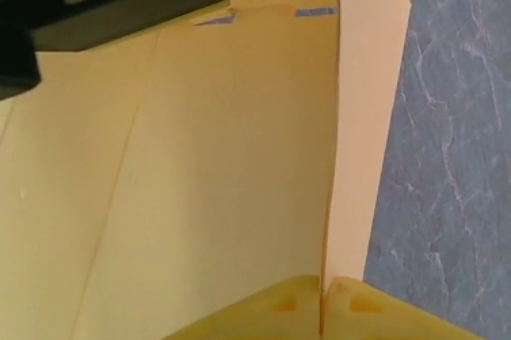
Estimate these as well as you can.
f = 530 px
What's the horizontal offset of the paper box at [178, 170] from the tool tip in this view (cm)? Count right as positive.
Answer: -4.3
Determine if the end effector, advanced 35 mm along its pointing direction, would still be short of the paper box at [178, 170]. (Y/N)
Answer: Y
